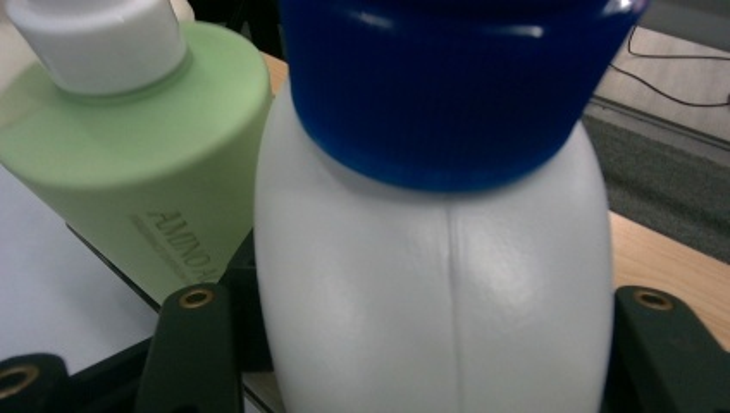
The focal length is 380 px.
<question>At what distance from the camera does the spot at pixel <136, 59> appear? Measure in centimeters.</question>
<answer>The spot at pixel <136, 59> sits about 9.5 centimeters away.</answer>
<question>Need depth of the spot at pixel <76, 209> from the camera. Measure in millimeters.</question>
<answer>Estimated at 99 millimeters.</answer>
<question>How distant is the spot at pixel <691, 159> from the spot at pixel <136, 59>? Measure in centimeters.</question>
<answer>~158.8 centimeters</answer>
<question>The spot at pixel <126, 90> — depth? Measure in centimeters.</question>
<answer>The camera is 9.8 centimeters from the spot at pixel <126, 90>.</answer>
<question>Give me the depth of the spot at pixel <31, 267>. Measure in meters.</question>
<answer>That's 0.280 meters.</answer>
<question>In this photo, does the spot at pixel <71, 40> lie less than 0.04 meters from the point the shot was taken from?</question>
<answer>No.</answer>
